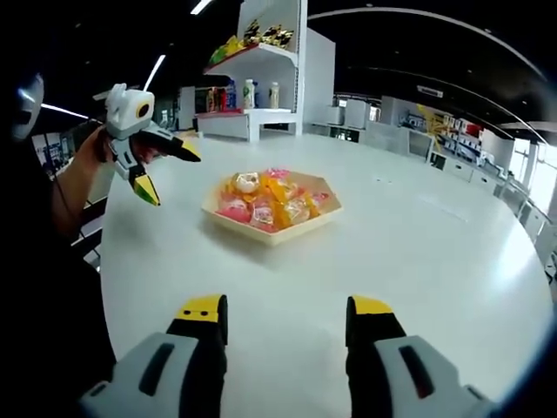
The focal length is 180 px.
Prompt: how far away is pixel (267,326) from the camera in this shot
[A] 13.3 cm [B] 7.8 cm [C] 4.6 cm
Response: A

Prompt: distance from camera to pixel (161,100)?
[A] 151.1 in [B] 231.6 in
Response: A

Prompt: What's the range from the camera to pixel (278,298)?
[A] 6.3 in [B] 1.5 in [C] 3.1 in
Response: A

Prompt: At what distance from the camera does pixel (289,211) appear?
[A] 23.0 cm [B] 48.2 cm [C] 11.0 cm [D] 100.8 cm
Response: A

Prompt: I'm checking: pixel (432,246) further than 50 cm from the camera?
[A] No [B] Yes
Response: A

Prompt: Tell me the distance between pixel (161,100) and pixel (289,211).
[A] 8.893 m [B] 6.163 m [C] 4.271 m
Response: B

